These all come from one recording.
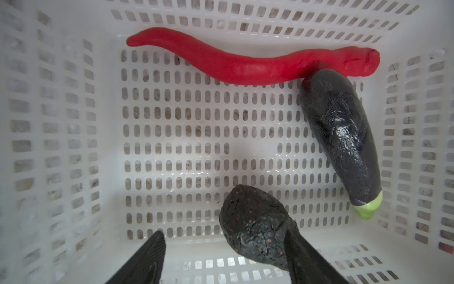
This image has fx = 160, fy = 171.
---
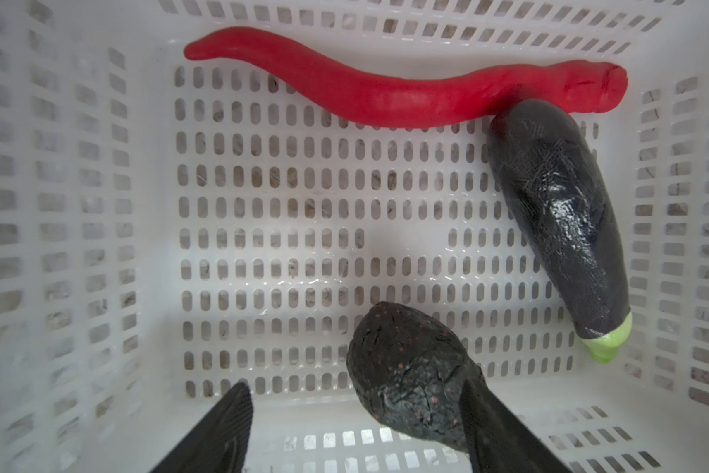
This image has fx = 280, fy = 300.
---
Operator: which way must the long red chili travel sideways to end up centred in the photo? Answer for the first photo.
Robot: Left
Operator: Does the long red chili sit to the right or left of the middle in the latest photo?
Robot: Right
